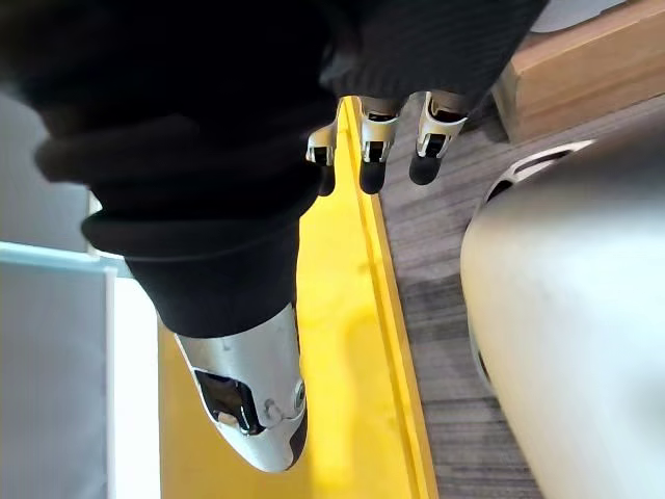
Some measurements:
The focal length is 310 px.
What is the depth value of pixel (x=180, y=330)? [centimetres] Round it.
I'd say 6 cm.

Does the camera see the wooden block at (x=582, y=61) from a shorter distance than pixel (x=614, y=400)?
no

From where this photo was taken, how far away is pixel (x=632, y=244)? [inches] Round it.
4 in.

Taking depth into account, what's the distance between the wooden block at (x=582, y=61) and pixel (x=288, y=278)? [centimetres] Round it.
55 cm

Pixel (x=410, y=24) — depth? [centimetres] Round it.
The depth is 5 cm.

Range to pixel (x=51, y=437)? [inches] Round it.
The camera is 26 in from pixel (x=51, y=437).

